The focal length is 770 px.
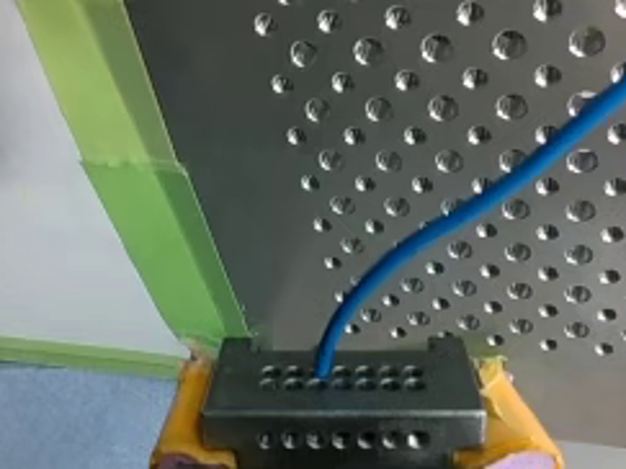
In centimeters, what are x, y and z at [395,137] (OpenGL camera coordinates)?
(2.7, 3.1, -25.5)

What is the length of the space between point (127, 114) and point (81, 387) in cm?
22.8

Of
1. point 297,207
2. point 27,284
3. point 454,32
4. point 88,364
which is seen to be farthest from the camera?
point 88,364

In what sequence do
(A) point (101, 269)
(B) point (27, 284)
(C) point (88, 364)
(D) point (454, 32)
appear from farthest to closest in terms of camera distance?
(C) point (88, 364) > (B) point (27, 284) > (A) point (101, 269) > (D) point (454, 32)

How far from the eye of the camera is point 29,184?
0.328 metres

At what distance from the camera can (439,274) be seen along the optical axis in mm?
295

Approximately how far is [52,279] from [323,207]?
160 millimetres

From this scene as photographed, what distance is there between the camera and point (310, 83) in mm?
249

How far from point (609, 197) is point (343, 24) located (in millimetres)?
100

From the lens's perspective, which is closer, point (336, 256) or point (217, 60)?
point (217, 60)

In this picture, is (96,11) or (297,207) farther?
(297,207)

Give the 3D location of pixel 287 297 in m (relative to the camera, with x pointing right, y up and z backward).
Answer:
(-0.011, -0.027, -0.332)

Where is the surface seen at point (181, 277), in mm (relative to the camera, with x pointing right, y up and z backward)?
(-58, -19, -342)

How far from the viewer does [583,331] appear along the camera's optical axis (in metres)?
0.299

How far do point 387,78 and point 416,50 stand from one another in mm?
14

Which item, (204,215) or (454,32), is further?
(204,215)

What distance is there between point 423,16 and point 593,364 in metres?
0.164

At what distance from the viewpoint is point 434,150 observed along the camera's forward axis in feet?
0.835

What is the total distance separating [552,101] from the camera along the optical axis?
230mm

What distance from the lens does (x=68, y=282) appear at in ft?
1.229

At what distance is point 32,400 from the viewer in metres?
0.467

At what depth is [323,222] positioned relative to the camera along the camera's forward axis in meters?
0.297

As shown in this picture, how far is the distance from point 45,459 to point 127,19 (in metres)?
0.338
